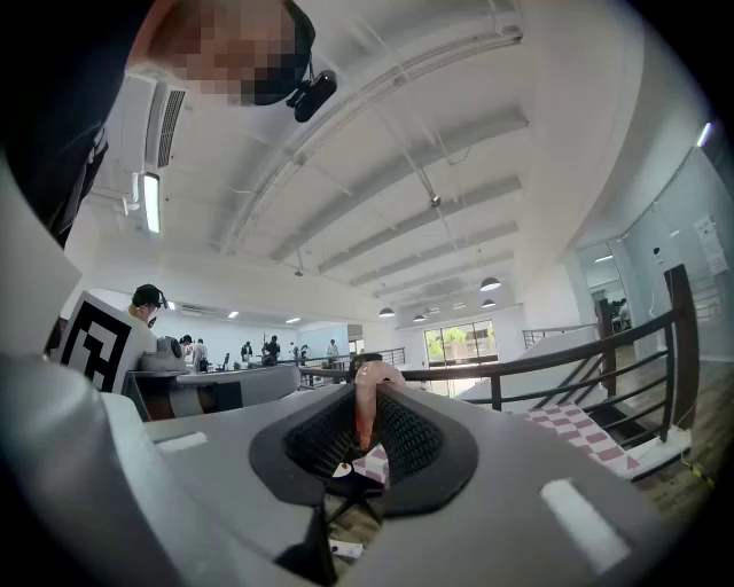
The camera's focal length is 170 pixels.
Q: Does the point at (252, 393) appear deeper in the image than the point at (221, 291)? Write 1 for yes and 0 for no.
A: 0
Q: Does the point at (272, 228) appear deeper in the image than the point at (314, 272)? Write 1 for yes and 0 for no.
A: 0
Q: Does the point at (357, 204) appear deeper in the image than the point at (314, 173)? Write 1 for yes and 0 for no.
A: 1
